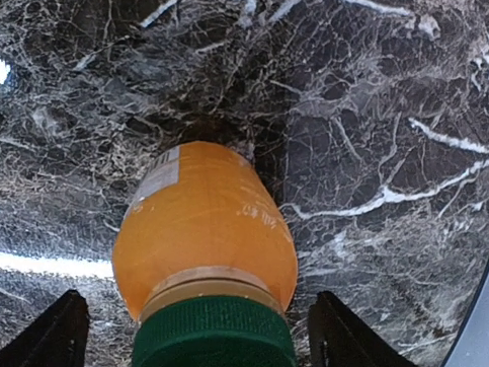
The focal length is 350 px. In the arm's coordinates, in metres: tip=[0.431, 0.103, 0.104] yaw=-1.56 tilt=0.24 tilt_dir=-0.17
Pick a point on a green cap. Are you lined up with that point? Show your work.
Green cap: pixel (213, 337)
Where the gripper would land: (192, 199)
Offset right in the picture ≈ 0.001 m
Offset up in the picture ≈ 0.019 m (as if seen from straight overhead; perspective puts the point's pixel below the landing spot)
Picture right, in the arm's axes = (cos(yaw), sin(yaw)) = (cos(-1.56), sin(-1.56)) = (0.011, -1.000)
Picture up, in the arm's axes = (-sin(yaw), cos(yaw)) = (1.000, 0.011)
Move = offset right × picture right + offset up × picture up = 0.001 × (0.011, -1.000) + 0.019 × (1.000, 0.011) = (0.019, -0.001) m
Target = tip + move = (0.431, 0.103) + (0.019, -0.001) = (0.450, 0.102) m
Length of the move = √(0.019² + (-0.001)²) = 0.019 m
Lined up (within 0.02 m)? 0.019 < 0.02, so yes
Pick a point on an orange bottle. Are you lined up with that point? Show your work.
Orange bottle: pixel (206, 261)
Where the gripper would land: (192, 199)
Offset right in the picture ≈ 0.001 m
Offset up in the picture ≈ 0.021 m (as if seen from straight overhead; perspective puts the point's pixel below the landing spot)
Picture right, in the arm's axes = (cos(yaw), sin(yaw)) = (cos(-1.56), sin(-1.56)) = (0.011, -1.000)
Picture up, in the arm's axes = (-sin(yaw), cos(yaw)) = (1.000, 0.011)
Move = offset right × picture right + offset up × picture up = 0.001 × (0.011, -1.000) + 0.021 × (1.000, 0.011) = (0.021, -0.001) m
Target = tip + move = (0.431, 0.103) + (0.021, -0.001) = (0.452, 0.102) m
Length of the move = √(0.021² + (-0.001)²) = 0.021 m
Lined up (within 0.02 m)? 0.021 ≥ 0.02, so no
